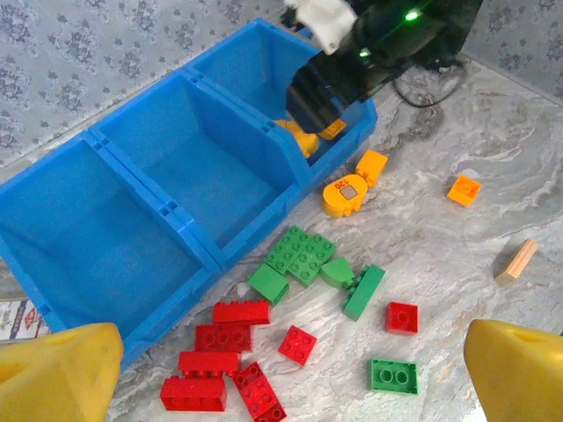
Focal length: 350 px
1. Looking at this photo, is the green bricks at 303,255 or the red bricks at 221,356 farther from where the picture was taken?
green bricks
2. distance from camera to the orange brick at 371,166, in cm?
48.3
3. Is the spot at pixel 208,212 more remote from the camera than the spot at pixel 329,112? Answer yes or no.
Yes
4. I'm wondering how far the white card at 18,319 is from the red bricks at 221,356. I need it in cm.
25.7
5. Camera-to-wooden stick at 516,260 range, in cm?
40.9
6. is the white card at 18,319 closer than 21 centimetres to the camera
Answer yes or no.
No
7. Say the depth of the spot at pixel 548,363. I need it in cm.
6.5
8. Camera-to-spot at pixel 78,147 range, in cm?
42.3
